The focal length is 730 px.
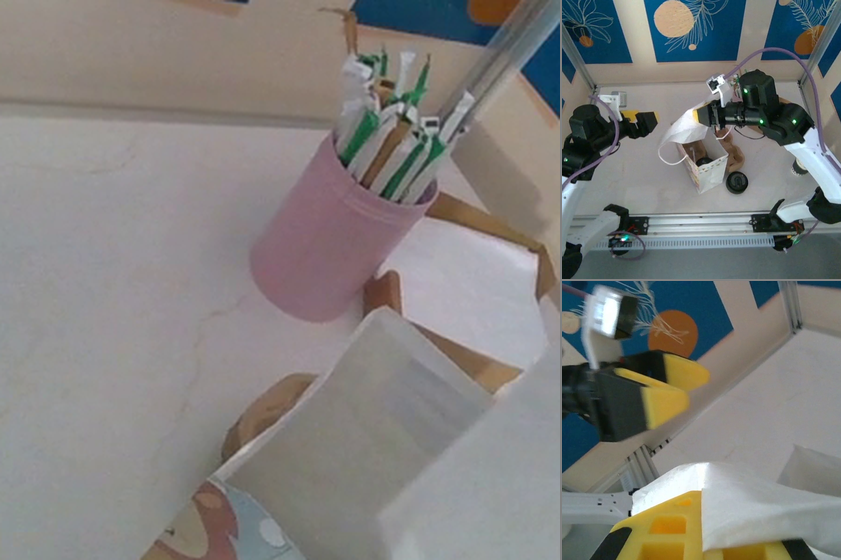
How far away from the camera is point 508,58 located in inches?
36.67

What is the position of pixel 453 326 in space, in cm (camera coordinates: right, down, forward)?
(16.8, 4.5, 70.2)

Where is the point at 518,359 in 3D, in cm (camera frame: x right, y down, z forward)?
(23.6, 7.9, 71.3)

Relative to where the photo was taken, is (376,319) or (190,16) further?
(190,16)

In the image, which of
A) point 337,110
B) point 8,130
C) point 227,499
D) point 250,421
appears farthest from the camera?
point 337,110

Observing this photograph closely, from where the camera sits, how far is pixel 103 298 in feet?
1.918

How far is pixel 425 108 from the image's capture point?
39.21 inches

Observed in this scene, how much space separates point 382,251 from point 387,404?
0.972ft

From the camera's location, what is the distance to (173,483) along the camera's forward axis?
0.515m

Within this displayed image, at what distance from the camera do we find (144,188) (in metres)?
0.678

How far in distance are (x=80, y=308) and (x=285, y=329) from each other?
6.93 inches

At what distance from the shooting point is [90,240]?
61.4 cm

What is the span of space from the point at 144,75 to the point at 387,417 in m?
0.518

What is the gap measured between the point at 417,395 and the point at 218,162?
0.477m

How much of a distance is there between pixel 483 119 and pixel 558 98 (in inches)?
4.81

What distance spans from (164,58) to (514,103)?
1.587 feet

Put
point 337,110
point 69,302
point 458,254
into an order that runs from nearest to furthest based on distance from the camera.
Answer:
point 69,302, point 458,254, point 337,110

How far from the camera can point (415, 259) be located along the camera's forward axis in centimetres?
73.9

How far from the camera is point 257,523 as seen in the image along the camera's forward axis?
0.226 metres

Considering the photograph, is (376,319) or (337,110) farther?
(337,110)

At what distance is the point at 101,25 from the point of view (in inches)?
26.11

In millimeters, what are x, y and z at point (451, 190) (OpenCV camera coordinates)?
(220, -115, 924)

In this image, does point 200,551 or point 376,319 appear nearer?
point 200,551
